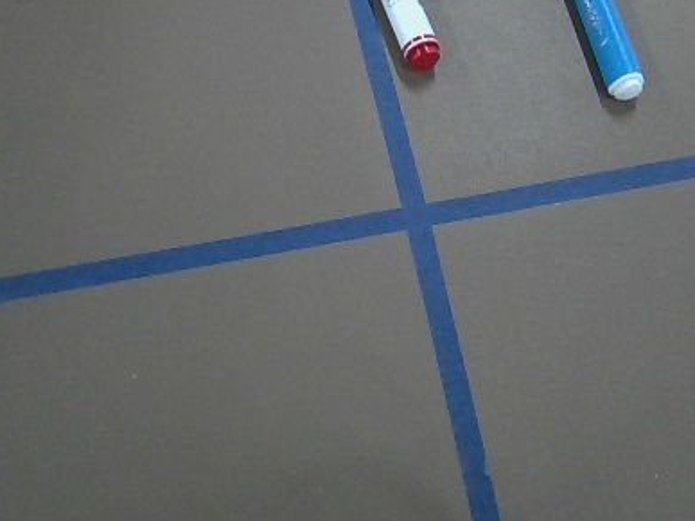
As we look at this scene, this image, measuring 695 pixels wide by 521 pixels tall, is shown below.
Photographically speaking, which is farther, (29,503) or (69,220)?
(69,220)

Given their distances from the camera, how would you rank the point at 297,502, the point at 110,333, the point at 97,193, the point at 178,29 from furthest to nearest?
the point at 178,29 > the point at 97,193 > the point at 110,333 > the point at 297,502

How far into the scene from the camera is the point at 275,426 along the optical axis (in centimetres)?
30.8

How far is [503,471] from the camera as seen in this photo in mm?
301

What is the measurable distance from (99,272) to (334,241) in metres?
0.093

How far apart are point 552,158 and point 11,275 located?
22.3cm

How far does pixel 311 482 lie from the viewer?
11.84 inches

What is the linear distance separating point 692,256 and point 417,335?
0.116 meters

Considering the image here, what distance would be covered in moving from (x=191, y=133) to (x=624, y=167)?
18.2cm

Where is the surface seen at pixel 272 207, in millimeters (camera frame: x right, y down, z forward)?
(-31, -22, 339)

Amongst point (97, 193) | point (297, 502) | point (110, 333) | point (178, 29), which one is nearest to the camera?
point (297, 502)

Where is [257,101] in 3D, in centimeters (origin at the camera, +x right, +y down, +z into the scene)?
(-3.8, -6.8, 35.6)

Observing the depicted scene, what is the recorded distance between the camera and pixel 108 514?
29.8 centimetres

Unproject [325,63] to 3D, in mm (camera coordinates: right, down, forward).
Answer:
(-9, -86, 362)

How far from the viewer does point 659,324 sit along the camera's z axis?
1.045ft

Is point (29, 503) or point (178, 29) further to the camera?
point (178, 29)

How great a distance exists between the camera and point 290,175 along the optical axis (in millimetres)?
344

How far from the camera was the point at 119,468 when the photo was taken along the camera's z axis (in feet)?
0.998

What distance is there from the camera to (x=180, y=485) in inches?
11.87

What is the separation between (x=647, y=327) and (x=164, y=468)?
0.190 meters

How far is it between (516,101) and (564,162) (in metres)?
0.035

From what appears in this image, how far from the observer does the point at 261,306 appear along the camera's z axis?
0.324 meters

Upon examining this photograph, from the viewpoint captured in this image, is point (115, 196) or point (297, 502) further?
point (115, 196)
